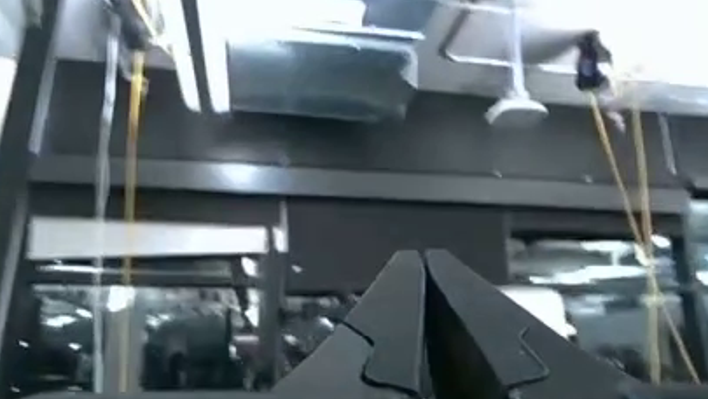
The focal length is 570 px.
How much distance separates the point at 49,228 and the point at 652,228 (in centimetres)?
429.7

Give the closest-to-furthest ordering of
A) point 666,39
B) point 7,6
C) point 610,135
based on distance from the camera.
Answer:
1. point 7,6
2. point 666,39
3. point 610,135

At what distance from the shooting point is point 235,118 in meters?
3.784

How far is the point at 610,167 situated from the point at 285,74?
2570 mm

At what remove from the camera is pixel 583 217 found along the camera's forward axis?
13.590 feet

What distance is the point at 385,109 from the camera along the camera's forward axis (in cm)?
385.3

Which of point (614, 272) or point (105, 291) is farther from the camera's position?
point (614, 272)

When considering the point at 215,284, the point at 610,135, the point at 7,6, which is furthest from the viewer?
the point at 610,135

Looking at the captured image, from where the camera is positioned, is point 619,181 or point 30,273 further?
point 619,181

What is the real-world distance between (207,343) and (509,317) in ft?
12.955

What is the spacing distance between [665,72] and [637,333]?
6.147 feet

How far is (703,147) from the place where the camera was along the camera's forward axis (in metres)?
4.429

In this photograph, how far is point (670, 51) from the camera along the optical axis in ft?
11.585

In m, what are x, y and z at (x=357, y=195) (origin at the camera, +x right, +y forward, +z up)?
(0.028, 3.818, 0.033)

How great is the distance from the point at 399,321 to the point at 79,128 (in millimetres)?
3960

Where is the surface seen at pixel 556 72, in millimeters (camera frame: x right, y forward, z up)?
(1380, 3765, 862)

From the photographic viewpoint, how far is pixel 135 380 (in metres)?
3.642

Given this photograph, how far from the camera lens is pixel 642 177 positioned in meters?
4.286

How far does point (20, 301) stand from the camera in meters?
3.652

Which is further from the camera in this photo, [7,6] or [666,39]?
[666,39]

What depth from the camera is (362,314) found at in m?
0.078

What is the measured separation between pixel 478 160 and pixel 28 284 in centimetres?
309.3

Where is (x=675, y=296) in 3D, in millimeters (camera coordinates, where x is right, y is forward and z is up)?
(2474, 4280, -745)
